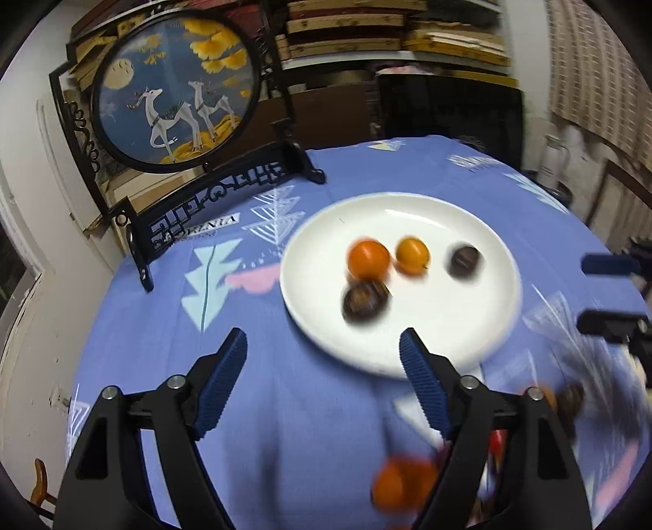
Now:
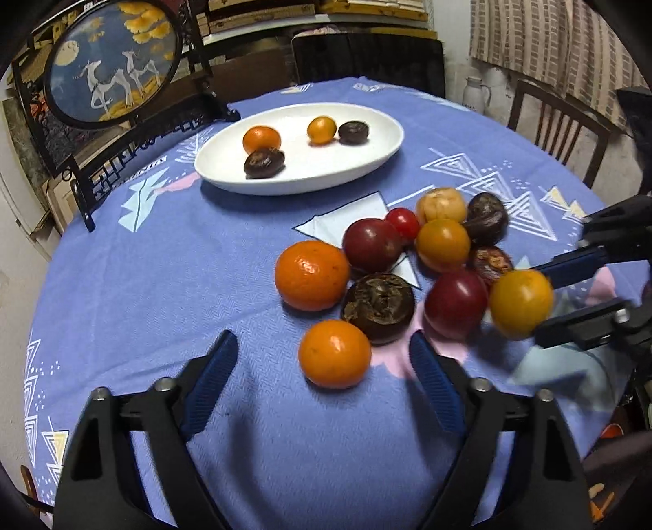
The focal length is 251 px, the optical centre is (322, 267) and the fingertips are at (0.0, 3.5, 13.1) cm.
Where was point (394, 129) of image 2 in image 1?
[507, 266]
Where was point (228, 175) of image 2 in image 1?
[320, 309]
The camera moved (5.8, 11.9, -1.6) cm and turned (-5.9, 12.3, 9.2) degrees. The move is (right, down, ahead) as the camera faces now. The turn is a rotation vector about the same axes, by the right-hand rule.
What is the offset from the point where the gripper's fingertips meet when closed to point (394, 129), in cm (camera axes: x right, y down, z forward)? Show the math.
Same point in image 1: (507, 266)
Lens distortion: too large to triangulate
Depth by eye ≈ 26.7 cm
Right of the camera ≈ 8.9 cm
Down from the camera ≈ -17.1 cm
Offset = (right, down, depth) − fingertips = (8.9, -17.1, 26.7) − (0.0, 3.5, 13.1) = (8.9, -20.6, 13.6) cm
Would the fingertips close on that exact spot? no
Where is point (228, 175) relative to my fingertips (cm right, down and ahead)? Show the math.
Same point in image 1: (320, 309)
Lens distortion: too large to triangulate
Depth by eye ≈ 26.3 cm
Right of the camera ≈ -10.9 cm
Down from the camera ≈ -10.7 cm
Offset = (right, down, depth) − fingertips = (-10.9, -10.7, 26.3) − (0.0, 3.5, 13.1) = (-10.9, -14.2, 13.2) cm
Would the fingertips close on that exact spot? no
